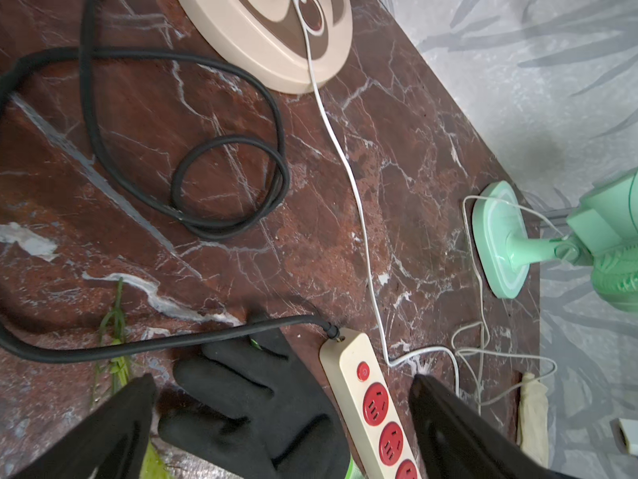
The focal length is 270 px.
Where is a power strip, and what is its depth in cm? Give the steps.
Location: (348, 360)
Edge pixels: (343, 417), (391, 398)
Apparent span = √((391 - 343)² + (417 - 398)²) = 52 px
True span ≈ 5.2 cm
Depth = focal length · true span / apparent span = 270 · 5.2 / 52 = 27.0 cm
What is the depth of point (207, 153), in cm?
22.9
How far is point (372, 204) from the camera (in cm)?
34.0
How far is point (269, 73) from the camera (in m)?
0.253
